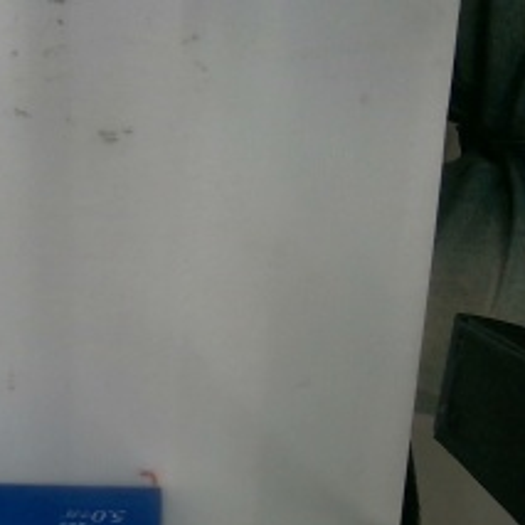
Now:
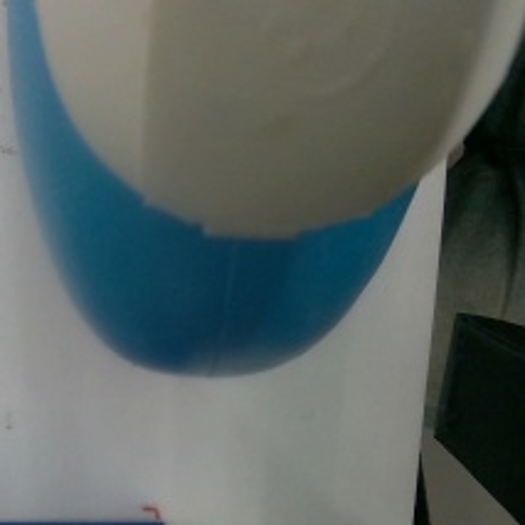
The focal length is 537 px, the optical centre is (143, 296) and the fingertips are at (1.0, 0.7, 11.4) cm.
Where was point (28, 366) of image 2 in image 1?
[32, 327]
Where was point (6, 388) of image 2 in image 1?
[10, 349]
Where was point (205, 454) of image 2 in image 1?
[203, 421]
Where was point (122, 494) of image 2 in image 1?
[120, 458]
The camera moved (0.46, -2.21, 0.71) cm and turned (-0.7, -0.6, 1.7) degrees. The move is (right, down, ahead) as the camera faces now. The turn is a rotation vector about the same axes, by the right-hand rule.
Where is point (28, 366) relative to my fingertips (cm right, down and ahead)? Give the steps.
Same point in image 1: (32, 327)
Lens distortion: small
Without the rotation = (32, 327) rotated by (0.7, 0.6, -1.7) degrees = (39, 324)
Parallax in y = 324 - 366 = -42 px
Pixels from centre = 324 - 296 = 28 px
Depth = (focal length · move down - pixels from centre · move ahead) / parallax = (537 · (-2.21) - 28 · 0.71) / (-42) = (-1186.77 - 19.88) / (-42) = -1206.65 / (-42) = 28.7 cm
Right of the camera = (x - centre x) · depth / focal length = (28 - 143) · 28.7 / 537 = -6.1 cm
Down from the camera = (y - centre y) · depth / focal length = (366 - 296) · 28.7 / 537 = 3.7 cm
From the fingertips = (right, down, depth) - fingertips = (-6.1, 3.7, 28.7) - (1.0, 0.7, 11.4) = (-7.1, 3.0, 17.3) cm
Between the fingers? no
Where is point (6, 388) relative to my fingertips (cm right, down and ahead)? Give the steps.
Same point in image 1: (10, 349)
Lens distortion: small
Without the rotation = (10, 349) rotated by (0.7, 0.6, -1.7) degrees = (18, 346)
Parallax in y = 346 - 388 = -42 px
Pixels from centre = 346 - 296 = 50 px
Depth = (focal length · move down - pixels from centre · move ahead) / parallax = (537 · (-2.21) - 50 · 0.71) / (-42) = (-1186.77 - 35.5) / (-42) = -1222.27 / (-42) = 29.1 cm
Right of the camera = (x - centre x) · depth / focal length = (6 - 143) · 29.1 / 537 = -7.4 cm
Down from the camera = (y - centre y) · depth / focal length = (388 - 296) · 29.1 / 537 = 5.0 cm
From the fingertips = (right, down, depth) - fingertips = (-7.4, 5.0, 29.1) - (1.0, 0.7, 11.4) = (-8.4, 4.3, 17.7) cm
Between the fingers? no
